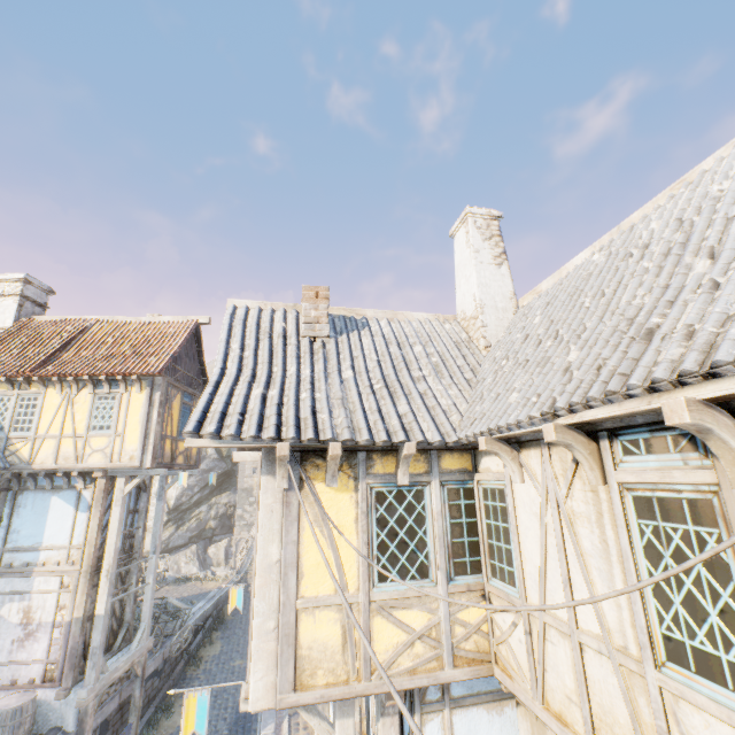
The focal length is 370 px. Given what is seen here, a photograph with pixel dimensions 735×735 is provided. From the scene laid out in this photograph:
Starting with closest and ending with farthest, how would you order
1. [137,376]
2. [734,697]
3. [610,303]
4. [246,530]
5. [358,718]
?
[734,697] → [610,303] → [358,718] → [137,376] → [246,530]

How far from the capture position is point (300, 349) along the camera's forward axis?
6.57m

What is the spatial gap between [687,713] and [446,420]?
3.43 metres

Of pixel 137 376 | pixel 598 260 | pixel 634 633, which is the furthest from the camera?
pixel 137 376

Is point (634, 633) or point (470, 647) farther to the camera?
point (470, 647)

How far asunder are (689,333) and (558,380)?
130 cm

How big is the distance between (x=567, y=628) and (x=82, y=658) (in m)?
14.0

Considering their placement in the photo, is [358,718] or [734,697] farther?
[358,718]

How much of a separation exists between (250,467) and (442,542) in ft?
144

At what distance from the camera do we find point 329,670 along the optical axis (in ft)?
14.5

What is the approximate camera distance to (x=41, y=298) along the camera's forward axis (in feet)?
52.0

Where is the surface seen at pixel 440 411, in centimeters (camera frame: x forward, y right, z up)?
(556, 110, -67)

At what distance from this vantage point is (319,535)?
4820 millimetres

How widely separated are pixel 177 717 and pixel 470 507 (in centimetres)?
1665

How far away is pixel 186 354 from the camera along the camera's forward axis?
14695 millimetres

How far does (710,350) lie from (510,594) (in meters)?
3.72

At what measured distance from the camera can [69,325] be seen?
14.6 metres

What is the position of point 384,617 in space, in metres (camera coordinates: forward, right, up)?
(4.71, 0.21, -3.20)

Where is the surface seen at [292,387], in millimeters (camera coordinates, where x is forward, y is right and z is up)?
(5465, -1119, -299)

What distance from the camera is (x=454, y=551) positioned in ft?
16.8

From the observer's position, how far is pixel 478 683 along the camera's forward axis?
5.27 meters

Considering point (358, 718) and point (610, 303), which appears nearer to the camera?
point (610, 303)

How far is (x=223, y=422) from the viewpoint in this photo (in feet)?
15.3
